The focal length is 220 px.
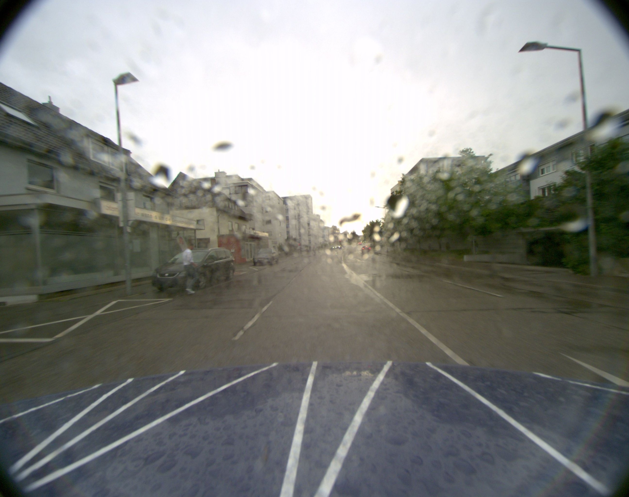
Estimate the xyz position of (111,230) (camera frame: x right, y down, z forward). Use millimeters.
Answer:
(-11269, -1148, 12219)

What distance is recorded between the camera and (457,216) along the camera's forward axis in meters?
18.8

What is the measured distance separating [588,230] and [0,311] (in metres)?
20.4

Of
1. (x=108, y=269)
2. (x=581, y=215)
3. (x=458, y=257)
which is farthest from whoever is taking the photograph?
(x=458, y=257)

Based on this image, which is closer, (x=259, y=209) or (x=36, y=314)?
(x=36, y=314)

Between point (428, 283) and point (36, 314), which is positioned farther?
point (428, 283)

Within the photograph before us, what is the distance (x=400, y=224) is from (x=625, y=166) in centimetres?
2418

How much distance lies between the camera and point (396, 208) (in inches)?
1344

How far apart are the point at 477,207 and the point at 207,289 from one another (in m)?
17.9

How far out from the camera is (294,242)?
54767 mm

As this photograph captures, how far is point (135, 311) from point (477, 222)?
20.1 m

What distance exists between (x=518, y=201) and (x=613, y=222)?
8.37 metres

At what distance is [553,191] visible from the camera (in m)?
9.23

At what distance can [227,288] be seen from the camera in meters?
9.96

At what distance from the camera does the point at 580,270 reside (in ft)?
28.5

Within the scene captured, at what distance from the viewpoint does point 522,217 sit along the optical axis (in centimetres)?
1613

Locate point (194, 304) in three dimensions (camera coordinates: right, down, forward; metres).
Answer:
(-3.93, 1.74, 7.17)

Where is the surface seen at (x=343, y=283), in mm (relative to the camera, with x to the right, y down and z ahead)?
(1330, 1530, 10514)

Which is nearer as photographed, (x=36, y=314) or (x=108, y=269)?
(x=36, y=314)

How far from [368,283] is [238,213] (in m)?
24.5

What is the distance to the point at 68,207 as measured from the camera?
7.86 meters

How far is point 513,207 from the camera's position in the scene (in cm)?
1522

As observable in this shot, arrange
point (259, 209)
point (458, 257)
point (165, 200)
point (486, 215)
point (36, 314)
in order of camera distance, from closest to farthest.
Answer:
point (36, 314) < point (486, 215) < point (165, 200) < point (458, 257) < point (259, 209)
